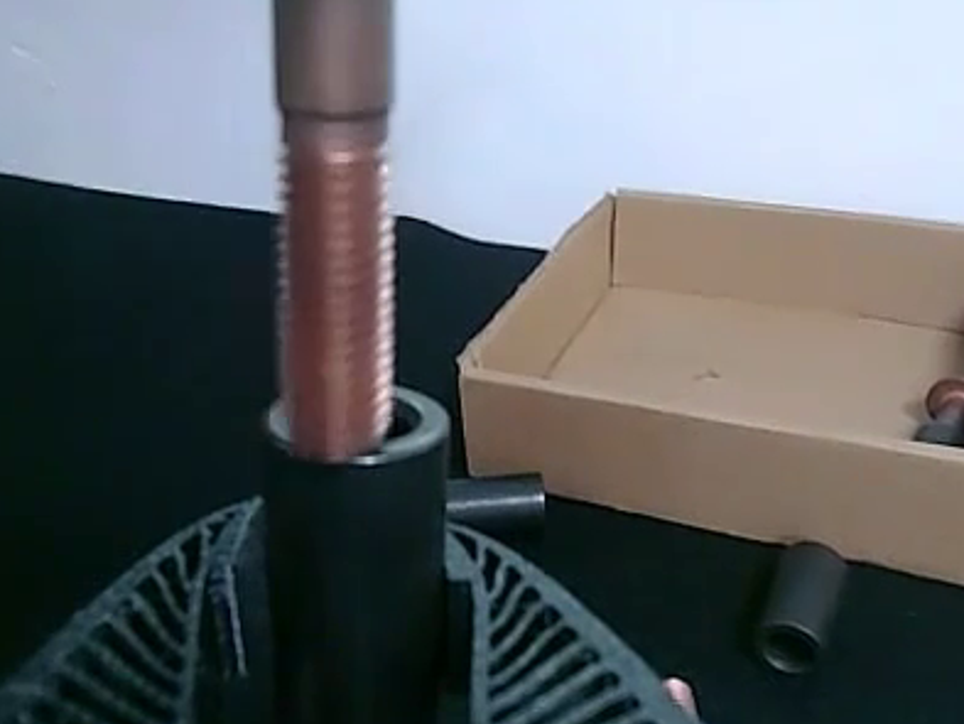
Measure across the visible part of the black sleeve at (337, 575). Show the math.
True size: about 1.8 cm
Edge pixels: (265, 575), (444, 577)
Size in the image = sqrt((444 - 265)^2 + (577 - 575)^2) = 179 px
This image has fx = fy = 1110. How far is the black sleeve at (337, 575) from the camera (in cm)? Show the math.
Depth = focal length * true size / size in the image = 1110 * 1.8 / 179 = 11.2 cm
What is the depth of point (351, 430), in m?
0.104
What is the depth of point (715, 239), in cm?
31.8
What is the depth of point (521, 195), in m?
0.384
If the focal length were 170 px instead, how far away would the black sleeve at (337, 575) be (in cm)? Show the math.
Depth = focal length * true size / size in the image = 170 * 1.8 / 179 = 1.7 cm
